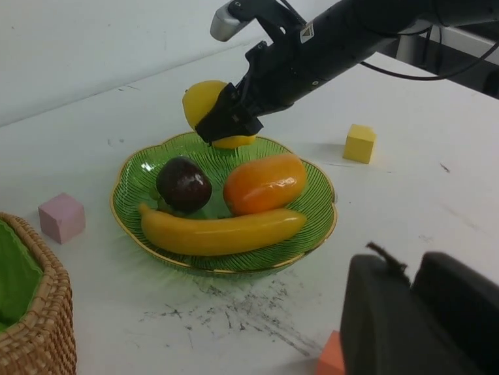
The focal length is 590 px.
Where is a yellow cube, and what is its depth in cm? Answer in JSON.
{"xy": [360, 140], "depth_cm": 77.1}
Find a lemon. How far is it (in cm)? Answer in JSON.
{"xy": [201, 94], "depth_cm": 66.2}
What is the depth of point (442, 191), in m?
0.741
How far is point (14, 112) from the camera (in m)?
0.852
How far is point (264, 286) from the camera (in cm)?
59.9
